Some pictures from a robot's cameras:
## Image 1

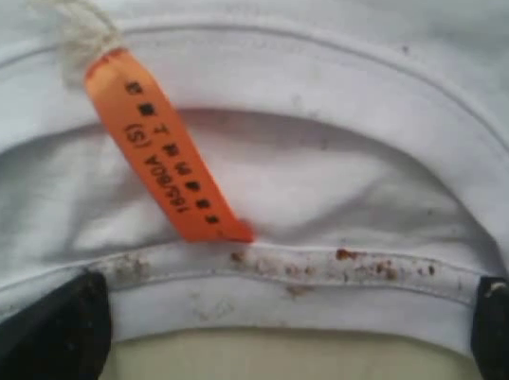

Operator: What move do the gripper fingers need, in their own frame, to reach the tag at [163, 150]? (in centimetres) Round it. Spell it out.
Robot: Left three centimetres, then up four centimetres, then back one centimetre.
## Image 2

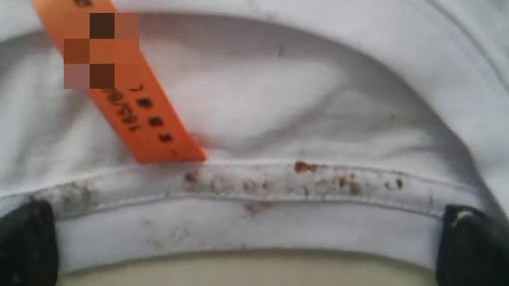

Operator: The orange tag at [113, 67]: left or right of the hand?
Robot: Left.
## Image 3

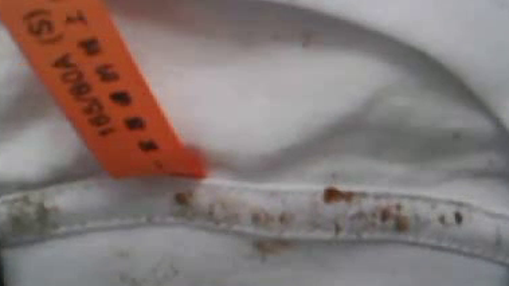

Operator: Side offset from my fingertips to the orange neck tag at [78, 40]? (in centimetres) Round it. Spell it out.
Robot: Left three centimetres.
